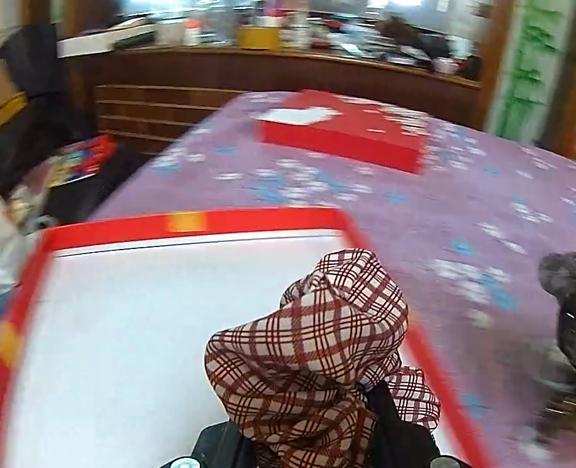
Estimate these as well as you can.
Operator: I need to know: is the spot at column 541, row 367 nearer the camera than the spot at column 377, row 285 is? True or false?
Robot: false
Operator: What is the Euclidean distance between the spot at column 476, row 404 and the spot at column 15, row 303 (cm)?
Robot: 32.2 centimetres
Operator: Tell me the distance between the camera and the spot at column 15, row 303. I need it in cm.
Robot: 21.9 centimetres
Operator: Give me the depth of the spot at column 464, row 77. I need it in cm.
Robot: 85.9 centimetres
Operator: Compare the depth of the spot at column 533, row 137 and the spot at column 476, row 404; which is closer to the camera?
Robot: the spot at column 476, row 404
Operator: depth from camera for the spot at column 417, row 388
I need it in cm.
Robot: 11.9 centimetres
